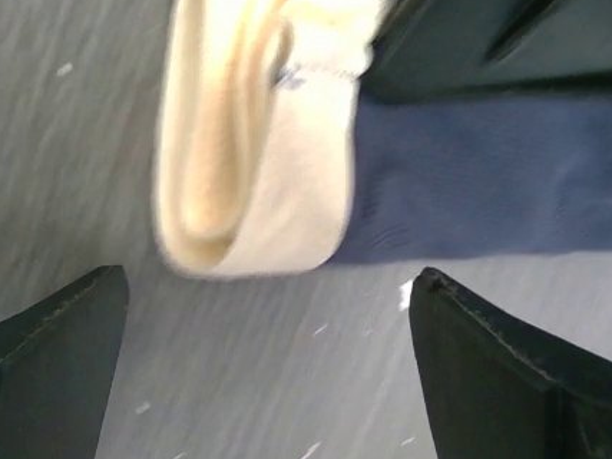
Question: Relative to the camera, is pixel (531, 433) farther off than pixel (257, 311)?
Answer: no

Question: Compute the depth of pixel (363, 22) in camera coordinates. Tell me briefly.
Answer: It's 13.7 cm away.

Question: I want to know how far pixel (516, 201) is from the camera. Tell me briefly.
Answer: Its depth is about 19.5 cm.

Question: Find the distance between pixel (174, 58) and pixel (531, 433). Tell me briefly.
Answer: That's roughly 10.0 cm.

